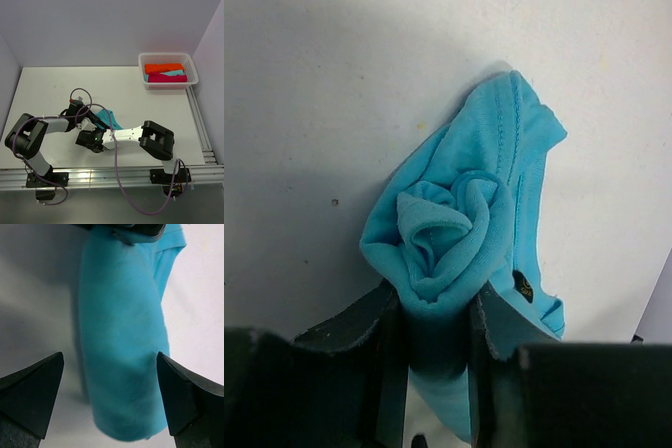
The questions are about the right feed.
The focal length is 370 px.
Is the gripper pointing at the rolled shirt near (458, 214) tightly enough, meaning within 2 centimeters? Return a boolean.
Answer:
False
